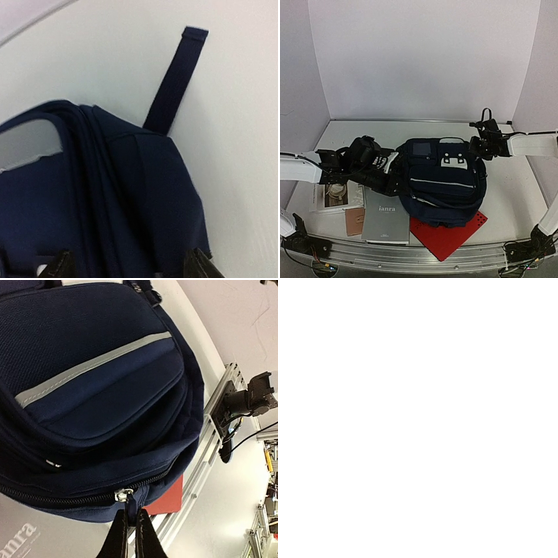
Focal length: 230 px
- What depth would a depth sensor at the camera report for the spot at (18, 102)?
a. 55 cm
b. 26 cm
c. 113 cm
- b.
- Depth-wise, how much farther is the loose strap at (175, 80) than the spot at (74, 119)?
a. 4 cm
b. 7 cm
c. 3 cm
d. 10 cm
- b.
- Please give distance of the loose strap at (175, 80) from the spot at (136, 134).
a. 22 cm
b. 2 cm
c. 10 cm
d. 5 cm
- c.
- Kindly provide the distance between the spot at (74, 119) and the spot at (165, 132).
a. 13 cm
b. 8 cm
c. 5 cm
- b.
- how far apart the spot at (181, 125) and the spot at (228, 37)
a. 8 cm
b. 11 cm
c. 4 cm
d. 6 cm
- b.
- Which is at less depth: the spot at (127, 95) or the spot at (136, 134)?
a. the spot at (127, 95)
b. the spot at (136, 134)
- b.
